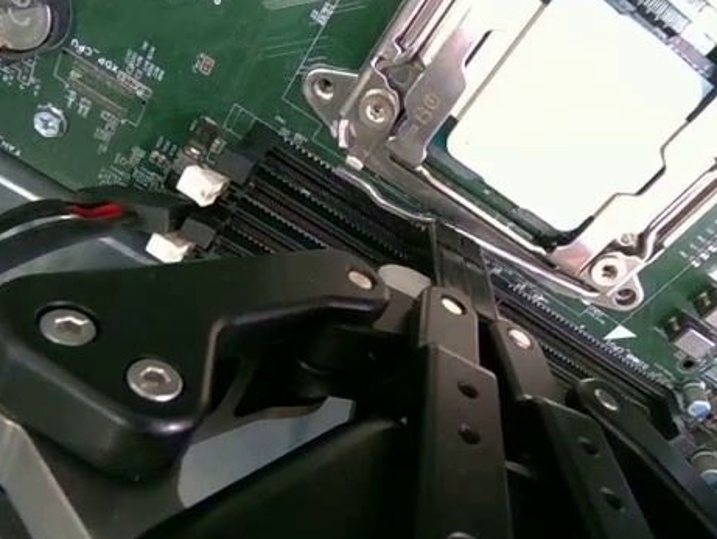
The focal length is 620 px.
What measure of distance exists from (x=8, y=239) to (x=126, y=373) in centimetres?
6.1

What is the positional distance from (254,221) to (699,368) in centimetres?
13.1

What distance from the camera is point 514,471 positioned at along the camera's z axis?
0.090m

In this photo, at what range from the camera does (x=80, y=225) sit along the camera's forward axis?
0.428 ft

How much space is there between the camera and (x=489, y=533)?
67 millimetres

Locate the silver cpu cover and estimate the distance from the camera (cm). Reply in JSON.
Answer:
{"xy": [398, 102], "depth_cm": 13.6}

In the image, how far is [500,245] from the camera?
6.12 inches

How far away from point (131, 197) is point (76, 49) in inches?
1.42

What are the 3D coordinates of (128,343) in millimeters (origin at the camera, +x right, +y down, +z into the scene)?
(-28, 9, 77)

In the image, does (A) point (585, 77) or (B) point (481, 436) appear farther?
(A) point (585, 77)

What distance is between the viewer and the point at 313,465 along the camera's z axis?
0.076 m

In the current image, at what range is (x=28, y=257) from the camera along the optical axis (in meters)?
0.119

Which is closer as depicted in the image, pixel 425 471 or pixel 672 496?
pixel 425 471

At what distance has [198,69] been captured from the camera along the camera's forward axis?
5.74 inches

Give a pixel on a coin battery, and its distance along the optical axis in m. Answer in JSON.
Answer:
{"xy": [3, 0], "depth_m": 0.139}

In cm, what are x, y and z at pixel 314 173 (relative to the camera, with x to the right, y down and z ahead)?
(-1.0, -2.3, 15.0)

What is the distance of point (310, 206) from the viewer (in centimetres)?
15.6

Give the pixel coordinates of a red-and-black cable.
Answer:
(86, 214)

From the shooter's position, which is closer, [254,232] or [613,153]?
[613,153]

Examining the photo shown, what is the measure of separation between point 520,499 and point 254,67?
108 millimetres
